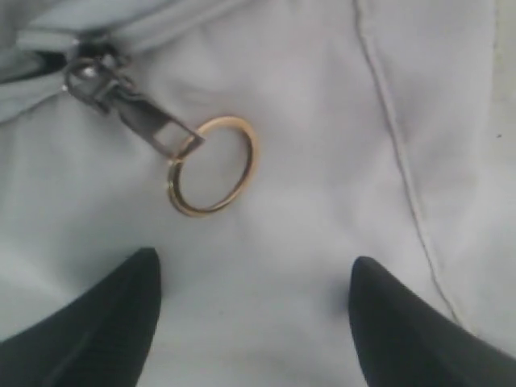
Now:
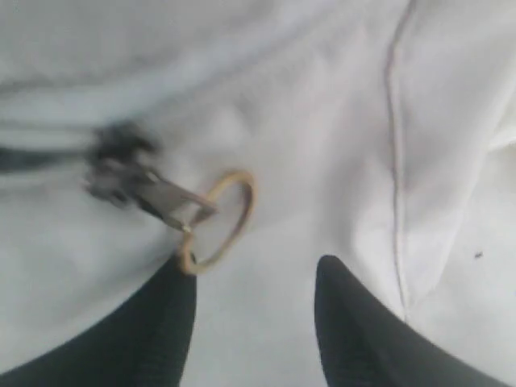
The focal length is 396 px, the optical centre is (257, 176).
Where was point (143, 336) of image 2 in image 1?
on the gripper
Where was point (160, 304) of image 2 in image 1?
on the gripper
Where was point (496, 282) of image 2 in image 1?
out of view
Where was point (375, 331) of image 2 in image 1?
on the gripper
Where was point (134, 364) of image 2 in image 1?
on the gripper
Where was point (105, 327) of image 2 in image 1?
on the gripper
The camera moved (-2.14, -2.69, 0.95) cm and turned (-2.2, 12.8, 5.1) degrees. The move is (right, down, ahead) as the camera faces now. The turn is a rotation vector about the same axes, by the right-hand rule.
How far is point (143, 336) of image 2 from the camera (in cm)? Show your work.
In image 1: it moves with the camera, so can't triangulate
Depth by eye ~ 7.3 cm
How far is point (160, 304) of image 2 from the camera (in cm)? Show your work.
In image 1: it moves with the camera, so can't triangulate
Depth by eye ~ 8.5 cm
